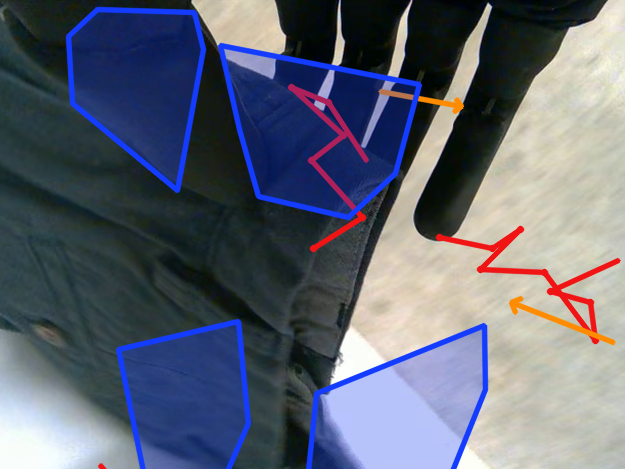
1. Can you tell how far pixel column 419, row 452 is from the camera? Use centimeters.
approx. 54.5 cm
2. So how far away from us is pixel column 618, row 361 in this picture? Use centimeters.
approx. 58.0 cm
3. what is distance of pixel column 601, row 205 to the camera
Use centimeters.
approx. 58.8 cm
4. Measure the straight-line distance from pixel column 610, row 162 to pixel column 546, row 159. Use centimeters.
approx. 8.3 cm
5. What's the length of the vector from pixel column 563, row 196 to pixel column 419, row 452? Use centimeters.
approx. 42.9 cm
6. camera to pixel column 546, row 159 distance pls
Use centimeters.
approx. 61.5 cm
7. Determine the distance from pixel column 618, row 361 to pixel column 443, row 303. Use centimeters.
approx. 25.4 cm
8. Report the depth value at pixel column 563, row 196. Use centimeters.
approx. 60.7 cm
